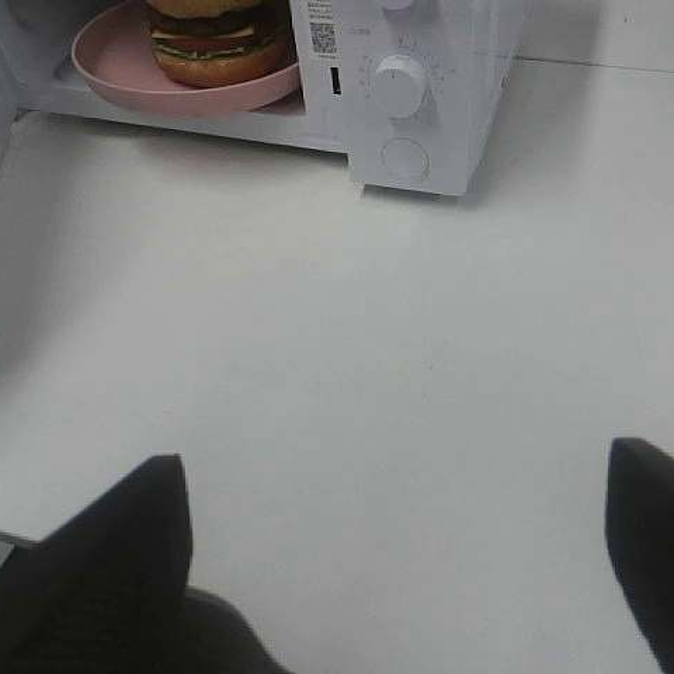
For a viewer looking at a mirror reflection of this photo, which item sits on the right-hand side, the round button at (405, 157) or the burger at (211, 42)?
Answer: the burger
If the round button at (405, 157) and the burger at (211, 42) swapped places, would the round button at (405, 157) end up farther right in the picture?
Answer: no
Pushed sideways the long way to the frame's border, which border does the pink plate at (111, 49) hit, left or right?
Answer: right
